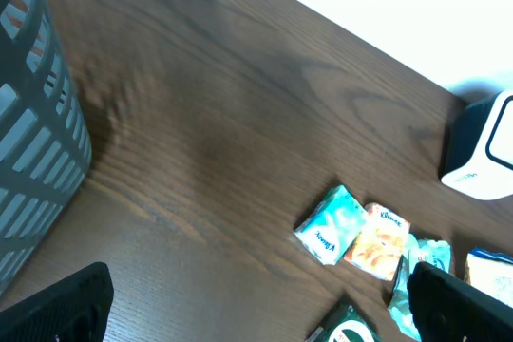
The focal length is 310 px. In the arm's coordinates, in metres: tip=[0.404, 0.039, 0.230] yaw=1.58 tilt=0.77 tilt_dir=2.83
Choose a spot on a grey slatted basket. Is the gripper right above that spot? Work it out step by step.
Grey slatted basket: at (20, 134)
Where the gripper would land: (189, 262)
Error right in the image ≈ -0.102 m
Error up in the image ≈ 0.066 m
Image right, in the arm's axes = (cos(yaw), sin(yaw)) = (cos(1.58), sin(1.58)) = (-0.009, 1.000)
Image up, in the arm's axes = (-sin(yaw), cos(yaw)) = (-1.000, -0.009)
Move = error right × image right + error up × image up = -0.102 × (-0.009, 1.000) + 0.066 × (-1.000, -0.009) = (-0.065, -0.103) m
Goal = tip + move = (0.404, 0.039) + (-0.065, -0.103) = (0.339, -0.064) m
Distance to move = √((-0.065)² + (-0.103)²) = 0.122 m
Lined up (within 0.02 m)? 0.122 ≥ 0.02, so no
